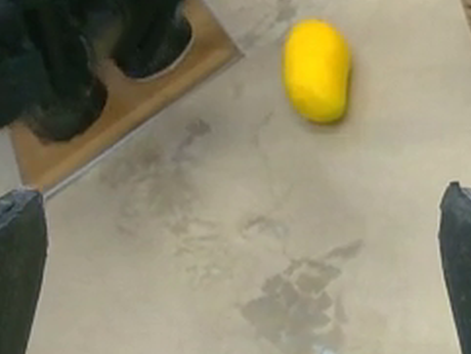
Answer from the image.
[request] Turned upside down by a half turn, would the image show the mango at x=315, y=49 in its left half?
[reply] Yes
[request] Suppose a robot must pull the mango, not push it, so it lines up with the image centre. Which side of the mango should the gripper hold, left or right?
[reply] Left
